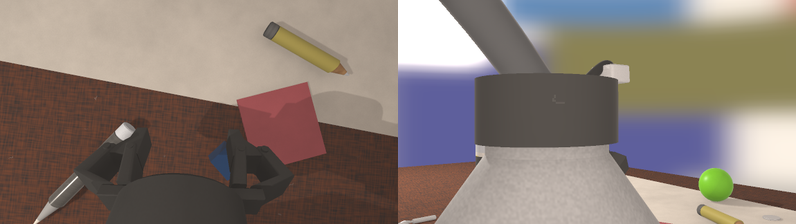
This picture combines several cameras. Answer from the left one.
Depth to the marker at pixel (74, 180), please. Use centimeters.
15.6
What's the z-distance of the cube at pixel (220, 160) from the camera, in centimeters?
15.3
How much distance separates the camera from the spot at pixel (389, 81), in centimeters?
18.5
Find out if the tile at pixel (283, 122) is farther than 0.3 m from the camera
No
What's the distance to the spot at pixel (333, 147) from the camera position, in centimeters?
18.1
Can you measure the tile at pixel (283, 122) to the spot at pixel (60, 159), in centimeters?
24.3
